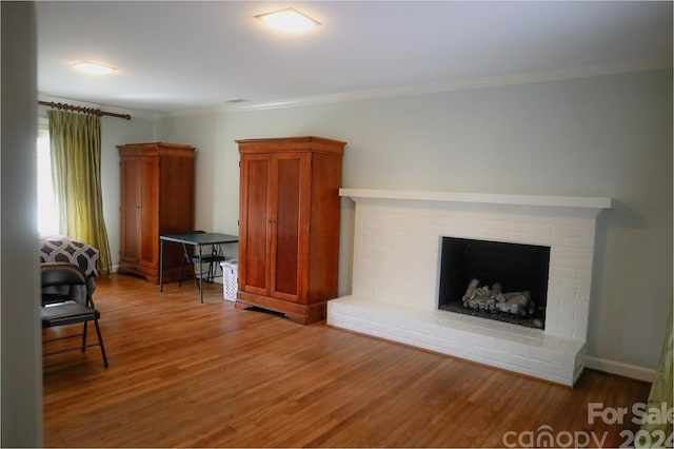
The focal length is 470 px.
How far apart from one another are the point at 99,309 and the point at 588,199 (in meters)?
4.62

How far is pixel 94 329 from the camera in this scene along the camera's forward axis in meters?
4.20

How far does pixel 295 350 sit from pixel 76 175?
4.05 metres

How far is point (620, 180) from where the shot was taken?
3438mm

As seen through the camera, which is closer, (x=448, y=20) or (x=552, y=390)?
(x=448, y=20)

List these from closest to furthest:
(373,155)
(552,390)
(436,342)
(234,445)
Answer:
(234,445) < (552,390) < (436,342) < (373,155)

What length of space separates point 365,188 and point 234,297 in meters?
2.00

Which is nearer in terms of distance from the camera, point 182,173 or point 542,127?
point 542,127

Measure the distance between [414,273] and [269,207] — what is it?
1.60 m

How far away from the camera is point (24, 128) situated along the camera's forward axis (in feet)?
2.68

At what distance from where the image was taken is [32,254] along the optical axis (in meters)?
0.83

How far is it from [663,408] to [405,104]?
3.14 metres

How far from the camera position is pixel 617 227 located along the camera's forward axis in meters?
3.46

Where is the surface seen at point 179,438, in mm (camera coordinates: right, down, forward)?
(-822, 1120, 2443)

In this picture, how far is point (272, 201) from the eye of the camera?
4.73m

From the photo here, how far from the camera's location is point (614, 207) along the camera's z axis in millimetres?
3453

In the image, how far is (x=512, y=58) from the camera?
11.1ft

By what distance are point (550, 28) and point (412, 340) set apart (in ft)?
8.40

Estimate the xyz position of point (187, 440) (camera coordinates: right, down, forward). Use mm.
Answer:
(-776, 1121, 2436)

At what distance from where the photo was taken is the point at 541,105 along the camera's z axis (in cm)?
375

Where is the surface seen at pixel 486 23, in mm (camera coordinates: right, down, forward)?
(859, -1156, 2695)

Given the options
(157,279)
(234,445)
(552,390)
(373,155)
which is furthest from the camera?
(157,279)

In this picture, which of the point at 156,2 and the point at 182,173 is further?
the point at 182,173
